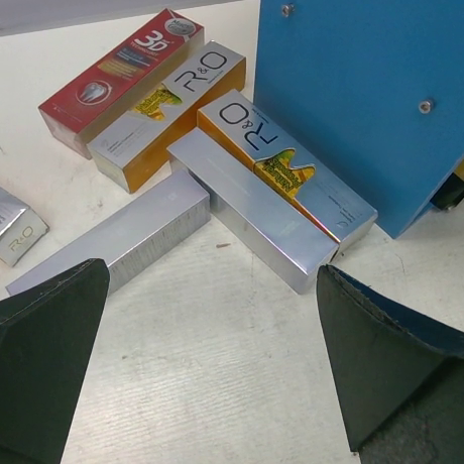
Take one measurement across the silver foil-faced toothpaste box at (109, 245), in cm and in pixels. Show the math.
Real size ≈ 5.2 cm
Opposite edges: (96, 226), (131, 278)
Size in pixels = √((131 - 96)² + (278 - 226)²) = 63 px
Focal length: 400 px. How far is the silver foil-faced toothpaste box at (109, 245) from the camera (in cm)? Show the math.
Distance = focal length · real size / size in pixels = 400 · 5.2 / 63 = 33.0 cm
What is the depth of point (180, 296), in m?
0.332
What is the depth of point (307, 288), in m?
0.323
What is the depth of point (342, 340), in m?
0.117
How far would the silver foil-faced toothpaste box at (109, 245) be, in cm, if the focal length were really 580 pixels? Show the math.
Distance = focal length · real size / size in pixels = 580 · 5.2 / 63 = 47.9 cm
